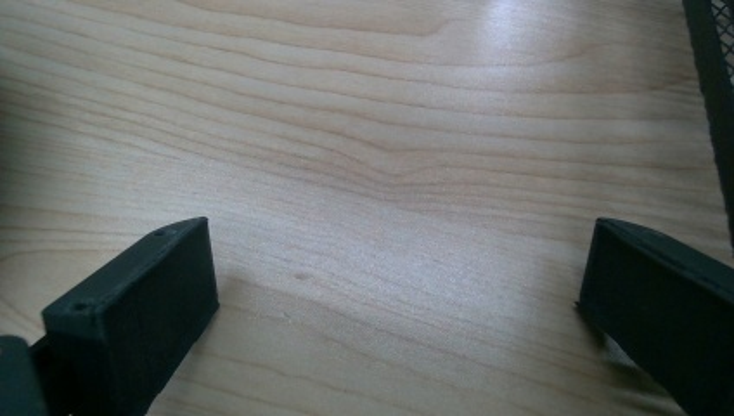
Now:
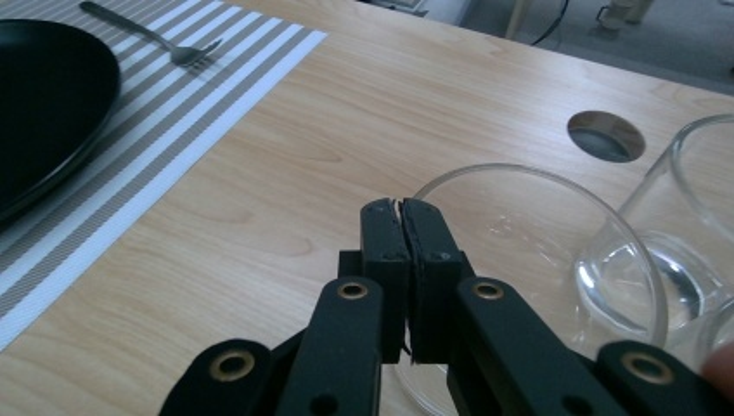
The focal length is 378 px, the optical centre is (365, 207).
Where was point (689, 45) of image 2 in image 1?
out of view
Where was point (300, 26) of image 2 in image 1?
out of view
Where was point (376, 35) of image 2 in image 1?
out of view
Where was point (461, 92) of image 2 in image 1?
out of view
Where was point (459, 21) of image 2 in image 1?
out of view
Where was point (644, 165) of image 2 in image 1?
out of view
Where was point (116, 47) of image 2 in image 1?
out of view
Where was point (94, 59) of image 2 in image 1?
out of view
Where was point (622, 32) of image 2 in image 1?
out of view
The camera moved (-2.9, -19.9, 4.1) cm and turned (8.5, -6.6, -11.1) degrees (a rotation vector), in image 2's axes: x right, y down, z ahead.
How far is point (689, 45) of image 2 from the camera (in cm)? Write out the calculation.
In image 1: out of view, so can't triangulate
Depth by eye ≈ 147.8 cm
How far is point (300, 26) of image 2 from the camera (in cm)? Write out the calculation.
In image 1: out of view, so can't triangulate
Depth by eye ≈ 32.8 cm
